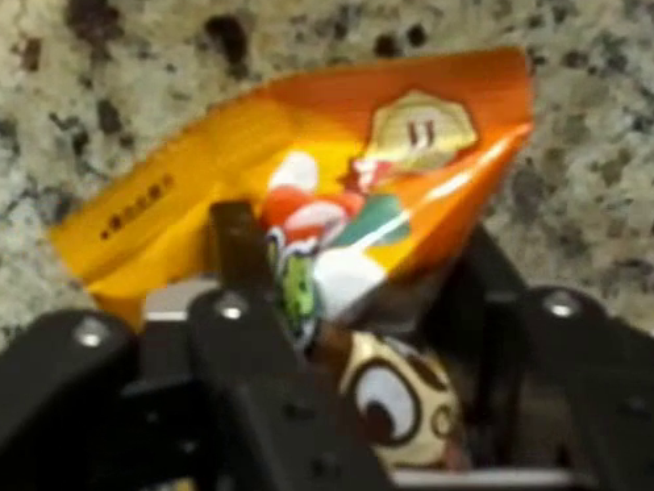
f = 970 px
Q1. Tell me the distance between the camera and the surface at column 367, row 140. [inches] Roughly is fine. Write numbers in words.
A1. six inches

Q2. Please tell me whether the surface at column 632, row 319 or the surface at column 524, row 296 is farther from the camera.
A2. the surface at column 632, row 319

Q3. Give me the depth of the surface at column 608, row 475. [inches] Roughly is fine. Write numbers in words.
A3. four inches

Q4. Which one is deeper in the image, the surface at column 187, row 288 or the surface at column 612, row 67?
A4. the surface at column 612, row 67

